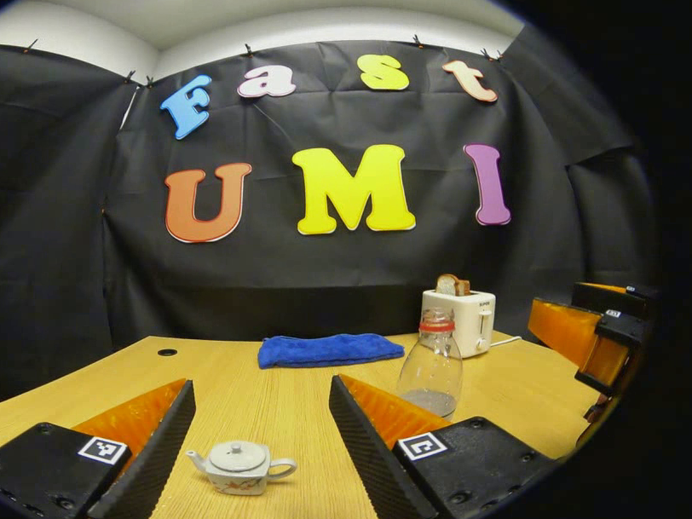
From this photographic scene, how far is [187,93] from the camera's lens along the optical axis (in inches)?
33.11

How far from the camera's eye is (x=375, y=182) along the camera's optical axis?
0.800 metres

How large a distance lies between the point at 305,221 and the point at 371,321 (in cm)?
38.1

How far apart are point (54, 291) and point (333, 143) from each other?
1.073 m

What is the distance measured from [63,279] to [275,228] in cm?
74.7

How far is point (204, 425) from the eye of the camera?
276 mm

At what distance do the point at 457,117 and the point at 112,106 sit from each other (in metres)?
1.424

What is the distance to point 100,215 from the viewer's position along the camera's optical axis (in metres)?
0.688

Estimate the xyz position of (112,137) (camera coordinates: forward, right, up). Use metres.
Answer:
(0.716, -0.913, 0.625)

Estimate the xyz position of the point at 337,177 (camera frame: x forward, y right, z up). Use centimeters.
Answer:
(80.1, -1.6, 28.1)

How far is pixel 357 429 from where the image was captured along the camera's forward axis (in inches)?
3.79

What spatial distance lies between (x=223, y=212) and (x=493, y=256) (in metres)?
0.875

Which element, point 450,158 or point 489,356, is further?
point 450,158

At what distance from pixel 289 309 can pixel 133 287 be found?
570mm

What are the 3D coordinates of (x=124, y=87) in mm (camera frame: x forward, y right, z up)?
(725, -943, 1003)

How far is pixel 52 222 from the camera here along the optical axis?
0.479 metres

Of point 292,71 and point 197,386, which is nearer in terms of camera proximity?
point 197,386

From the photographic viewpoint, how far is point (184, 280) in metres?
0.727

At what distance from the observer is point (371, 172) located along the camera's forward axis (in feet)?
2.638

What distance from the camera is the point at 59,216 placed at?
506 mm

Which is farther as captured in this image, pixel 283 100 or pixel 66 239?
pixel 283 100
